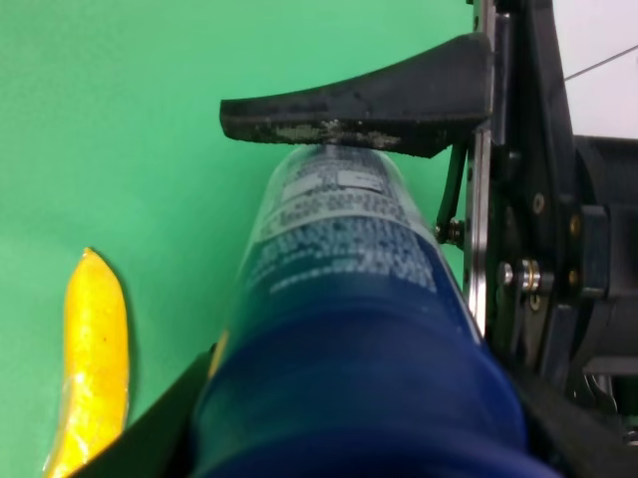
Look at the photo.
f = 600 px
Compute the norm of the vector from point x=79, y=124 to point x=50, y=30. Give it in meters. About 0.06m.
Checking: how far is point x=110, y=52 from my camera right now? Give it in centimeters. It's about 38cm away.
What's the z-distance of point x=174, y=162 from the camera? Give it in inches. Maybe 15in.
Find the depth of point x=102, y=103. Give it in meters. About 0.38m.
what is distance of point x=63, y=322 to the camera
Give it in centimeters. Roughly 35cm.
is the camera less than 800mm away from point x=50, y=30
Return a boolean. True
